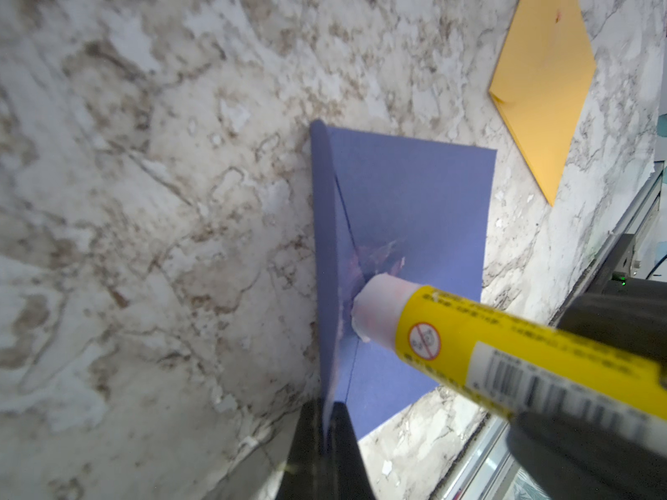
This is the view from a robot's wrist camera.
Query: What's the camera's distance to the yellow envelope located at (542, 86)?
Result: Around 16.9 cm.
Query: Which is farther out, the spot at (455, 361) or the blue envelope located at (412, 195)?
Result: The blue envelope located at (412, 195).
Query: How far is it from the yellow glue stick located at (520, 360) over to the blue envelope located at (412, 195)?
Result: Around 6.4 cm.
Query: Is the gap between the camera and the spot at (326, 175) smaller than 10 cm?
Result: Yes.
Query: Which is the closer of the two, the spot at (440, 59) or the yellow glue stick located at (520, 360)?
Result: The yellow glue stick located at (520, 360).
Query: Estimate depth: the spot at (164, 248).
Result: Around 6.3 cm.
